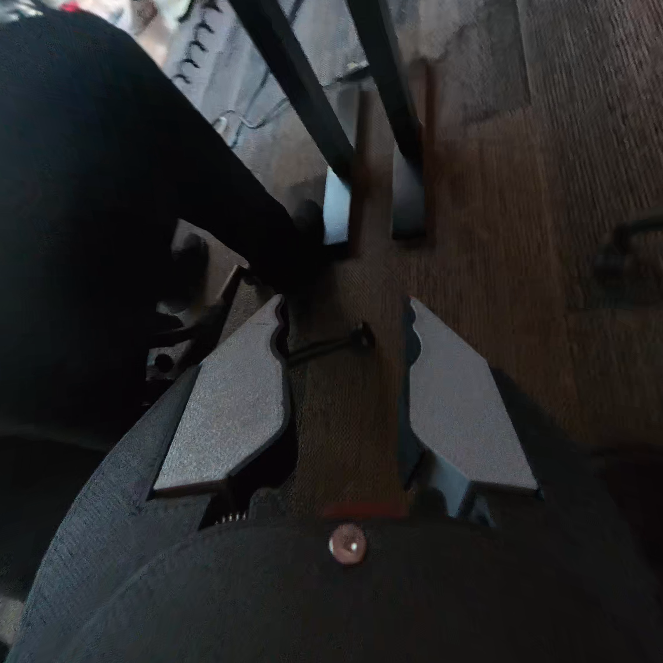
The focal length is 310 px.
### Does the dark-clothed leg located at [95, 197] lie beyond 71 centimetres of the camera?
No

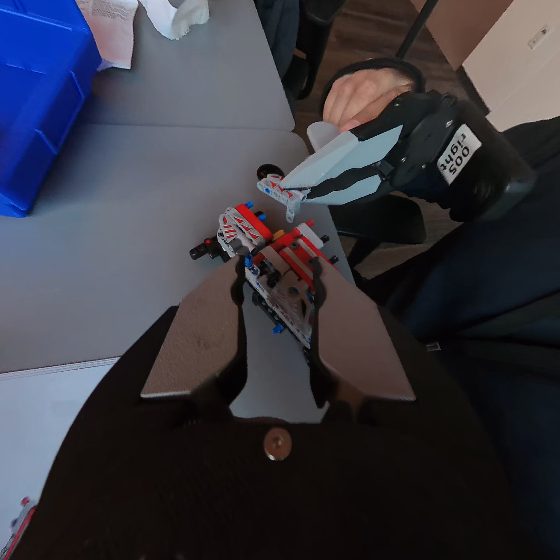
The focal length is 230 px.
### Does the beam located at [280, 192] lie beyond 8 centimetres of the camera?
Yes

